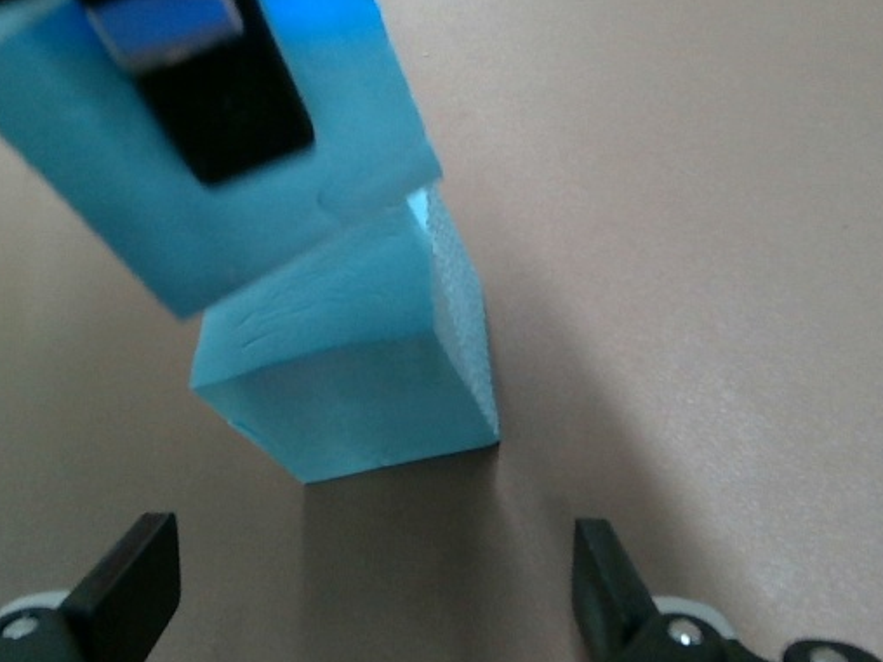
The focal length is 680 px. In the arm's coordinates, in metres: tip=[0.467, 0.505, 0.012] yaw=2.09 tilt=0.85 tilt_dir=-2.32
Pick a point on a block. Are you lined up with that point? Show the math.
Block: pixel (346, 362)
Going straight down, the gripper lands at: (413, 559)
Error right in the image ≈ 0.003 m
Error up in the image ≈ 0.029 m
Image right, in the arm's axes = (cos(yaw), sin(yaw)) = (cos(2.09), sin(2.09)) = (-0.496, 0.868)
Image up, in the arm's axes = (-sin(yaw), cos(yaw)) = (-0.868, -0.496)
Move = error right * image right + error up * image up = 0.003 * (-0.496, 0.868) + 0.029 * (-0.868, -0.496) = (-0.027, -0.012) m
Goal = tip + move = (0.467, 0.505) + (-0.027, -0.012) = (0.440, 0.493) m
Distance to move = sqrt((-0.027)^2 + (-0.012)^2) = 0.030 m
Lined up (within 0.02 m)? 0.030 >= 0.02, so no
